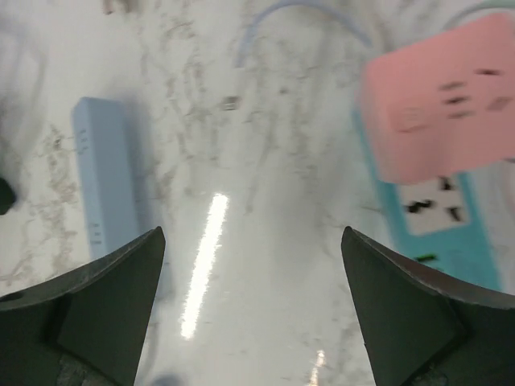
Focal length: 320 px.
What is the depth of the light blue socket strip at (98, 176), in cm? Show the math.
Real size ≈ 4.0 cm
Edges: (80, 179), (131, 173)
Size in the image = √((131 − 80)² + (179 − 173)²) = 51 px
Depth = focal length × real size ÷ size in the image = 320 × 4.0 ÷ 51 = 25.1 cm
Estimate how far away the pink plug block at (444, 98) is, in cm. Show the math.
Real size ≈ 5.9 cm
Edges: (429, 39), (464, 170)
Size in the image = √((464 − 429)² + (170 − 39)²) = 136 px
Depth = focal length × real size ÷ size in the image = 320 × 5.9 ÷ 136 = 13.9 cm
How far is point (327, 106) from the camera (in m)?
0.23
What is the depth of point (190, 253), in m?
0.26
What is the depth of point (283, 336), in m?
0.24
